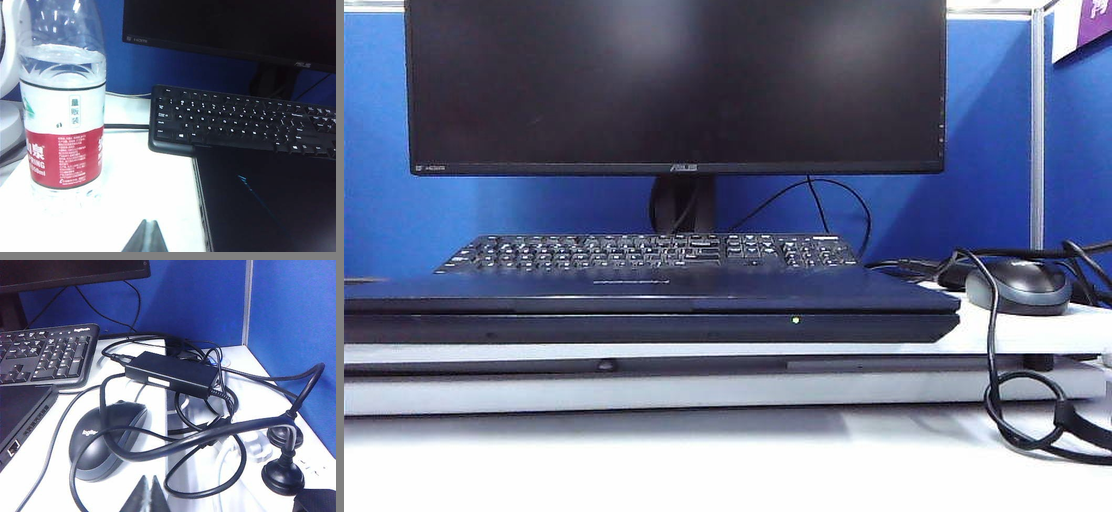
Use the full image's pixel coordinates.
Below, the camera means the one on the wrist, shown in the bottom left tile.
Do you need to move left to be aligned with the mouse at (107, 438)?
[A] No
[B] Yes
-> B
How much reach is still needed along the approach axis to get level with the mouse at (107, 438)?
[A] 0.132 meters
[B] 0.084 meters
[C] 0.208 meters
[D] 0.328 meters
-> B
